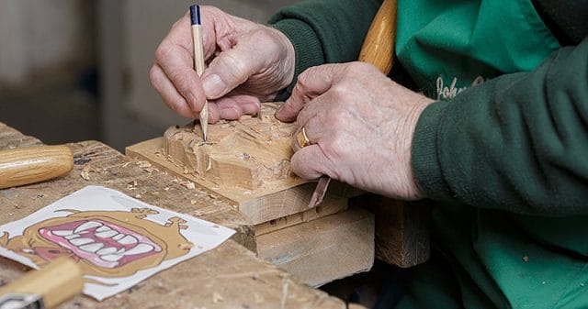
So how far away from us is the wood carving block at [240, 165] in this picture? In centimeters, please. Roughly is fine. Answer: 95 centimeters
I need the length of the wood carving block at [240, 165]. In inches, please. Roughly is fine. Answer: 7 inches
